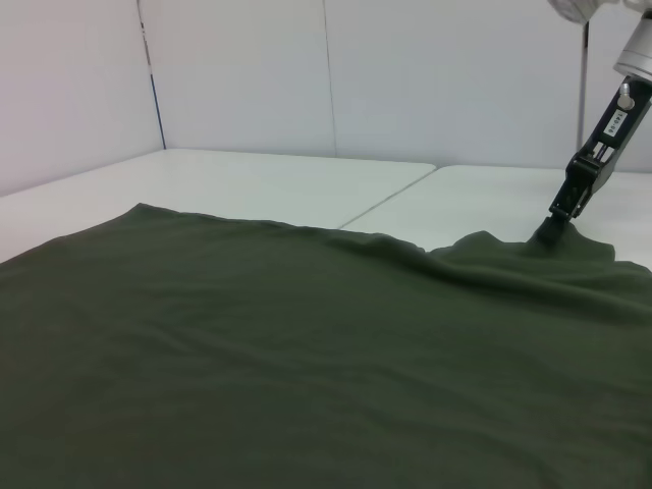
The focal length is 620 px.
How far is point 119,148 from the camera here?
43.59 inches

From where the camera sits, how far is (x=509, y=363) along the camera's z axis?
0.402 meters

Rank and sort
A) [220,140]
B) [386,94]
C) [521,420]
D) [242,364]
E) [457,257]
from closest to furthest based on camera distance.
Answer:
[521,420] < [242,364] < [457,257] < [386,94] < [220,140]

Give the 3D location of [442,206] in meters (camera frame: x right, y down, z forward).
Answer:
(0.148, -0.051, 0.741)

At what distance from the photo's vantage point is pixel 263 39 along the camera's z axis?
1007mm

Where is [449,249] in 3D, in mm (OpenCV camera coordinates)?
(124, 0, 587)

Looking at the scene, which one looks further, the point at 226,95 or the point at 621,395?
the point at 226,95

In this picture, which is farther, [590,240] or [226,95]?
[226,95]

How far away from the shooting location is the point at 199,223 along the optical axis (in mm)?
726

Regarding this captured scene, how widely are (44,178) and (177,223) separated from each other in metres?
0.390

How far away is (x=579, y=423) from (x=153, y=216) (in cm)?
56.1

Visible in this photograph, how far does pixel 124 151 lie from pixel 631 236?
33.20 inches

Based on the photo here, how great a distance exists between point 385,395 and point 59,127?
0.830 m

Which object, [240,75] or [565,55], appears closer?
[565,55]

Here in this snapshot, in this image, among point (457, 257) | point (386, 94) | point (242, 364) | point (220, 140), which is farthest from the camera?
point (220, 140)

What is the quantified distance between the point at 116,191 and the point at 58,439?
599mm

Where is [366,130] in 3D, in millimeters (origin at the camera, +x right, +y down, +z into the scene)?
(75, -185, 976)

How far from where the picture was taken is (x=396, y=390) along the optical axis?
38.4 centimetres

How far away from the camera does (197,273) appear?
587mm

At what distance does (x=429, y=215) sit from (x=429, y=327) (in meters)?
0.280

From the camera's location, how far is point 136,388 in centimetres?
41.3

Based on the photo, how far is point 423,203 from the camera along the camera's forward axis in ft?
2.478

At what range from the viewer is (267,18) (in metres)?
0.990
